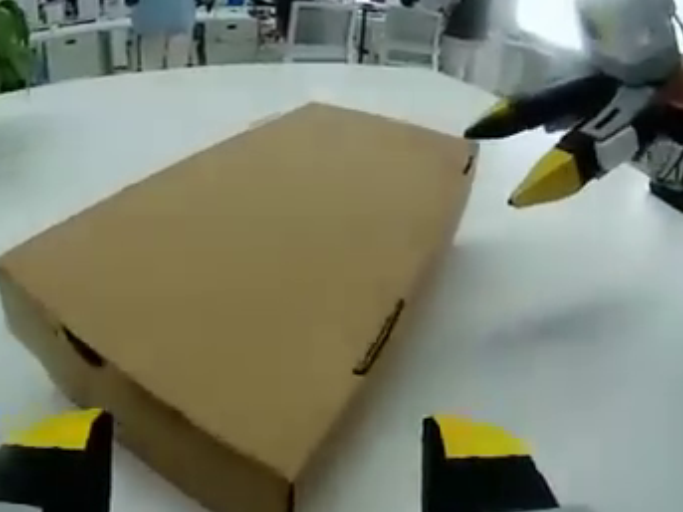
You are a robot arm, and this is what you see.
The 3D distance between the point at 66,407 and the point at 335,250 comes to 0.167 m.
The point at 484,46 lies at roughly 3.136 m from the camera.
The segment joining the point at 26,28 and the point at 128,242 has a length of 0.509 m.
Straight-line distance, the point at 558,469 to the point at 52,32: 3.510 m.
In the depth comparison of the point at 66,407 and the point at 26,28, the closer one is the point at 66,407.
